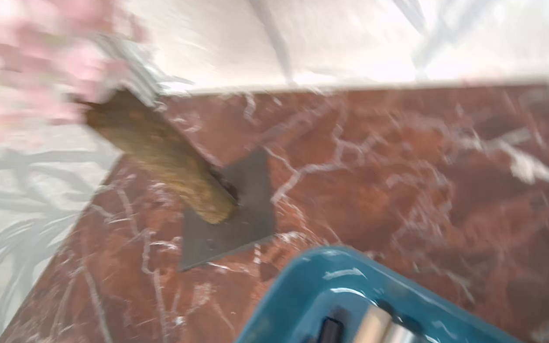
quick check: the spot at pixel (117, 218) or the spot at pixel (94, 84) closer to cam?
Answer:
The spot at pixel (94, 84) is nearer the lens.
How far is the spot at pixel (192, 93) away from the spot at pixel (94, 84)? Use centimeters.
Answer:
About 45.4 centimetres.
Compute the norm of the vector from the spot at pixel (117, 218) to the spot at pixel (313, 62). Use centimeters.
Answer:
~42.0 centimetres
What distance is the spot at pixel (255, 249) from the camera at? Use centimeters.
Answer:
Close to 35.6 centimetres.
